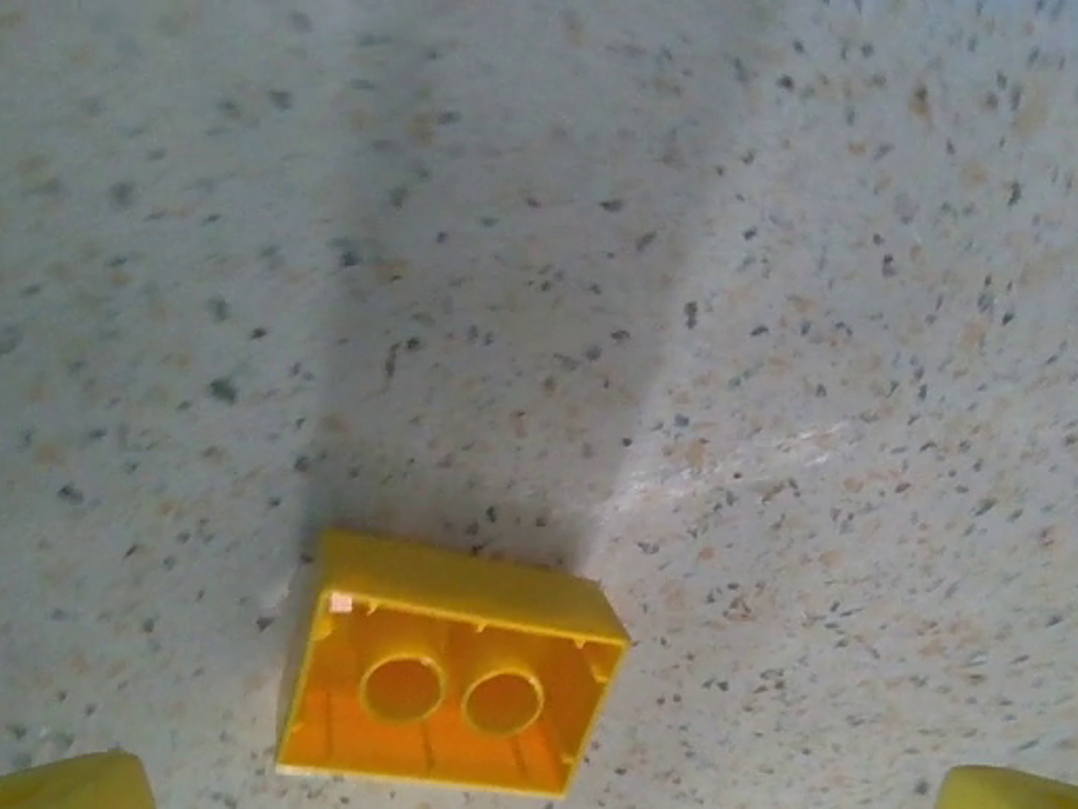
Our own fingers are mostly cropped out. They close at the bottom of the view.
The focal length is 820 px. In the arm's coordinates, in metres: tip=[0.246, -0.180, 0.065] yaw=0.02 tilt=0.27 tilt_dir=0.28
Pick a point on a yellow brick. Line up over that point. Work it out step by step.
Yellow brick: pixel (449, 671)
Going straight down, the gripper lands at: (481, 643)
Offset right in the image ≈ -0.004 m
Offset up in the image ≈ -0.006 m
Image right, in the arm's axes = (cos(yaw), sin(yaw)) = (cos(0.02), sin(0.02)) = (1.000, 0.020)
Image up, in the arm's axes = (-sin(yaw), cos(yaw)) = (-0.020, 1.000)
Move = offset right · image right + offset up · image up = -0.004 · (1.000, 0.020) + (-0.006) · (-0.020, 1.000) = (-0.004, -0.006) m
New position = tip + move = (0.246, -0.180) + (-0.004, -0.006) = (0.242, -0.186) m
Distance to move = √((-0.004)² + (-0.006)²) = 0.007 m
Already lined up (within 0.02 m)? 0.007 < 0.02, so yes
